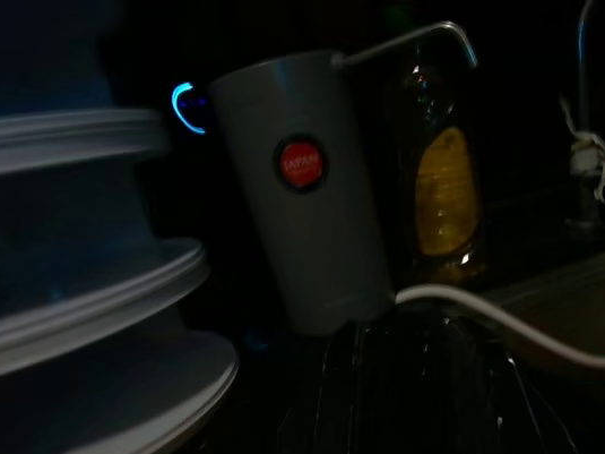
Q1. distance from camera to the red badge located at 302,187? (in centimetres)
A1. 39.1 centimetres.

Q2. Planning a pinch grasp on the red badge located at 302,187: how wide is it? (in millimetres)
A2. 40 millimetres.

